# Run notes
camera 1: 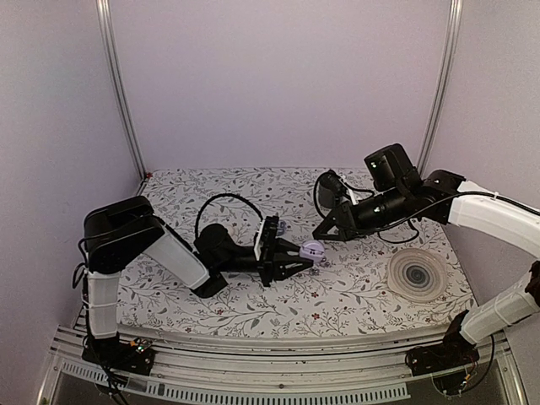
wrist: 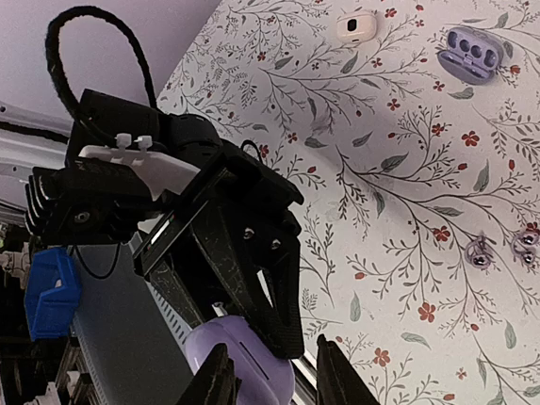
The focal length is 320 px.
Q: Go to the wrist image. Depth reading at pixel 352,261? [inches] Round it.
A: 13 in, roughly.
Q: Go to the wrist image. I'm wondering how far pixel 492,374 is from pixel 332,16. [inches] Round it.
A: Approximately 18 in.
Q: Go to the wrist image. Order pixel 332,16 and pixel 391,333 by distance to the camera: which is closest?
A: Pixel 391,333 is nearer the lens.
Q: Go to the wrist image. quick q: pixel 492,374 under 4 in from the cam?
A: No.
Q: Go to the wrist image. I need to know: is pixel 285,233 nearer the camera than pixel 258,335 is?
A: No.
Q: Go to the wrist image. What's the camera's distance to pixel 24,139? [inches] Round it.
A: I'd estimate 9 in.
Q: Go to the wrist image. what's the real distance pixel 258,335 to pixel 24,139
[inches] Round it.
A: Looks like 10 in.
